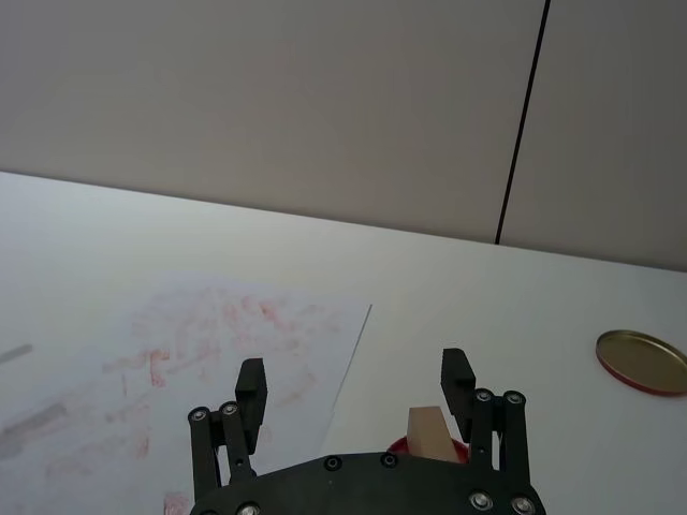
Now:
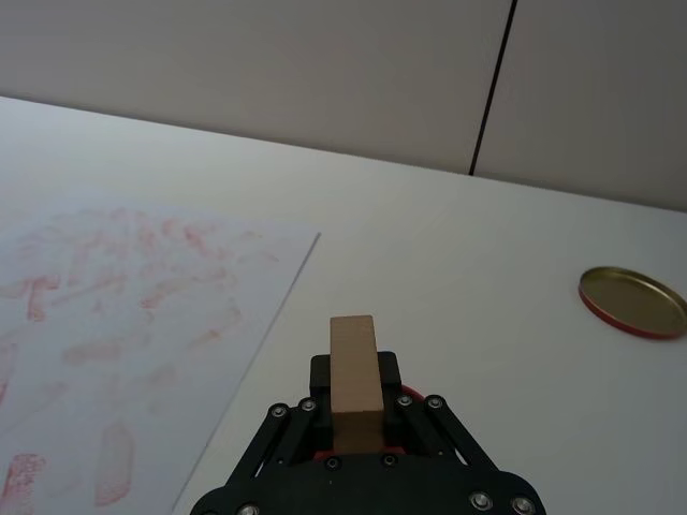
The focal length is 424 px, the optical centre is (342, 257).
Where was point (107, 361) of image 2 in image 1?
hidden
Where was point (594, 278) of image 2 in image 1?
[609, 340]
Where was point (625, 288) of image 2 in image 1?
[636, 349]
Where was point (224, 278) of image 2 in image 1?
[298, 347]
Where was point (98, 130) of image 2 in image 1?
[176, 214]
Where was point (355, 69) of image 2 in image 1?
[393, 161]
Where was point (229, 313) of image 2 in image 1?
[305, 378]
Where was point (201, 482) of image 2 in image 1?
out of view
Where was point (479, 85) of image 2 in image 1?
[499, 172]
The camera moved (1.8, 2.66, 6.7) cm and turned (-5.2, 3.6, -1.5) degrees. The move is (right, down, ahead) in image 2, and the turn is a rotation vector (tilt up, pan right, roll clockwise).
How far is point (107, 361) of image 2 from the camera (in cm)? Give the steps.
Same point in image 1: hidden, so can't triangulate
Estimated depth: about 21.9 cm
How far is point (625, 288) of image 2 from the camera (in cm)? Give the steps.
Same point in image 1: (636, 349)
Lens distortion: small
Corrected for the turn = (636, 349) rotated by (5.2, -3.6, 1.5) degrees = (592, 313)
Disparity in x = 592 - 625 = -33 px
Pixels from centre = 592 - 342 = 250 px
Depth = (focal length * move right - pixels from centre * move ahead) / disparity = (424 * 1.8 - 250 * 6.7) / (-33) = (763.2 - 1675) / (-33) = -911.8 / (-33) = 27.6 cm
